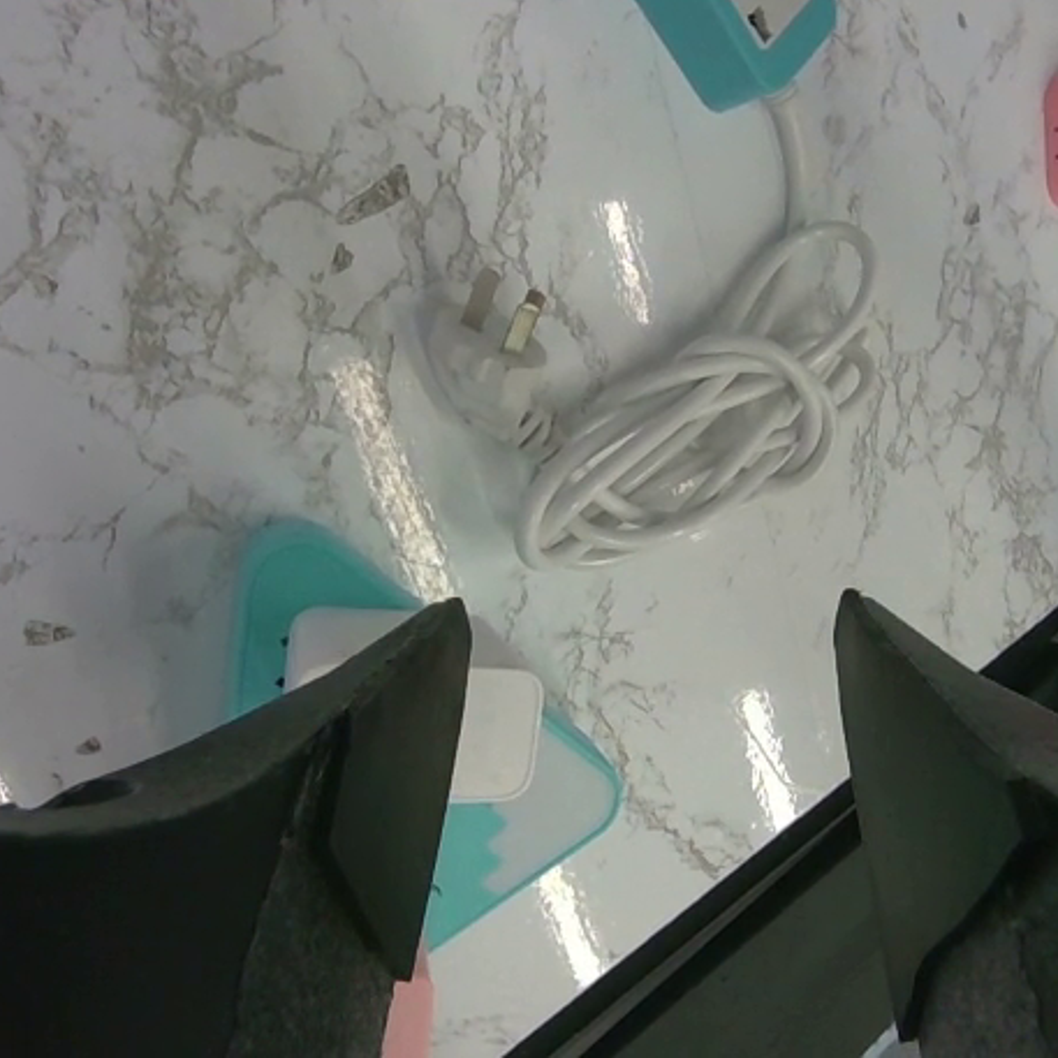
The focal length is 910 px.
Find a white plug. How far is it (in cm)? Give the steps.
Pixel: (489, 362)
Edge pixels: (483, 272), (494, 436)
Apparent span = √((494 - 483)² + (436 - 272)²) = 164 px
Real span ≈ 4.9 cm
Depth = focal length · real span / apparent span = 910 · 4.9 / 164 = 27.2 cm
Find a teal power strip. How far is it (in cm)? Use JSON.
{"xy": [741, 15], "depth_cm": 29.5}
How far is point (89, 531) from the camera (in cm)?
23.5
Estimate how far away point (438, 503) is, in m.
0.290
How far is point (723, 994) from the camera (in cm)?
39.5
